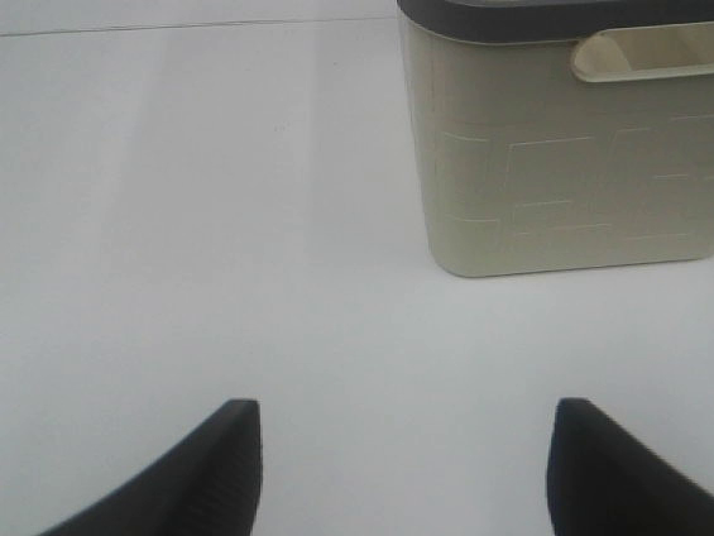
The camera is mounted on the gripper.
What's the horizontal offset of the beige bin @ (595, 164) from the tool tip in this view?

Right: 11.1 cm.

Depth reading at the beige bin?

Approx. 35.3 cm.

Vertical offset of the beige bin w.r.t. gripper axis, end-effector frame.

Up: 0.7 cm.

